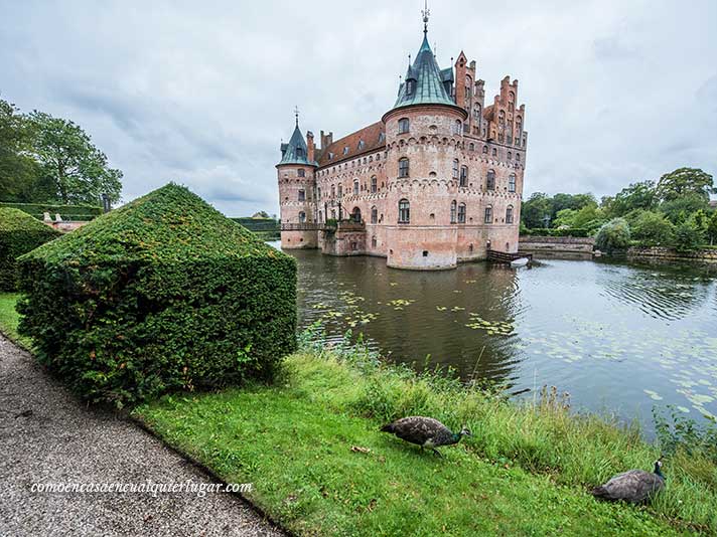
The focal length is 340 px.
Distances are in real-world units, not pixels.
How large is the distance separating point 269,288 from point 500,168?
29.3 metres

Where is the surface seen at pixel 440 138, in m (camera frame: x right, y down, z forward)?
(5.53, -8.75, 22.35)

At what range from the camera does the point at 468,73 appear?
25.3m

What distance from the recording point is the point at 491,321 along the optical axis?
11.5 m

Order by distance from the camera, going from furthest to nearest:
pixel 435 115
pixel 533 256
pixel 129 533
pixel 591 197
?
1. pixel 591 197
2. pixel 533 256
3. pixel 435 115
4. pixel 129 533

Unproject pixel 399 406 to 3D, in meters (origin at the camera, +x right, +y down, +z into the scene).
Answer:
(0.59, 1.98, 4.80)

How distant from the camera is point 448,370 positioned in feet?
25.5

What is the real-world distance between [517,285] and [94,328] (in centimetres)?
1867

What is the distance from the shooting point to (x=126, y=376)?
424cm

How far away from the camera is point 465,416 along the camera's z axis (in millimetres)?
4891

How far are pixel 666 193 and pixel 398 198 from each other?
57536 millimetres

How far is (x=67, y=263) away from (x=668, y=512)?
6701mm

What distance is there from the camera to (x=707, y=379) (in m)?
7.30

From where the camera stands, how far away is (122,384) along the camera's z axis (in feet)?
13.6

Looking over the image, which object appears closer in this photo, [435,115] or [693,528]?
[693,528]

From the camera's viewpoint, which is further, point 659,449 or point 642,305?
point 642,305

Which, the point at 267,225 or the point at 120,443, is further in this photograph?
the point at 267,225

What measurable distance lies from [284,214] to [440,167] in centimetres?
2216

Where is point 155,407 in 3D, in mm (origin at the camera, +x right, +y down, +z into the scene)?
(-2486, 1712, 4222)

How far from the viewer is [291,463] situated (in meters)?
3.35

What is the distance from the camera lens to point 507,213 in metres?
30.9

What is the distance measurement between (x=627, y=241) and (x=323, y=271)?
118 ft

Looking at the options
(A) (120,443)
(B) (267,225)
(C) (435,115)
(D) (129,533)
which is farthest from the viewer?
(B) (267,225)
